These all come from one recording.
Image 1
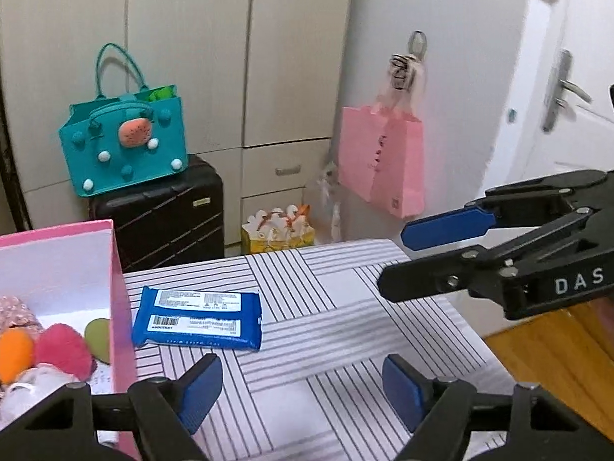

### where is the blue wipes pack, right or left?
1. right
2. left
2

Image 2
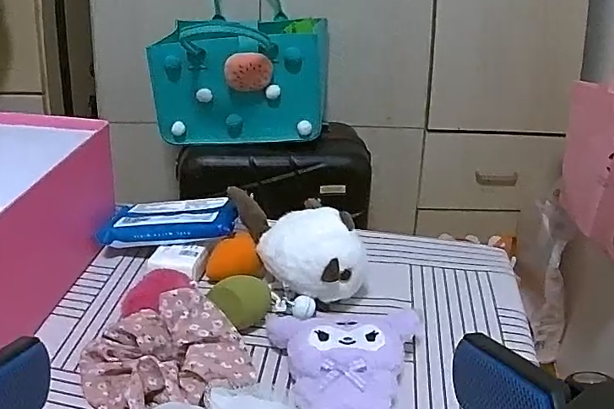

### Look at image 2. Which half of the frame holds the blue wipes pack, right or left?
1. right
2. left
2

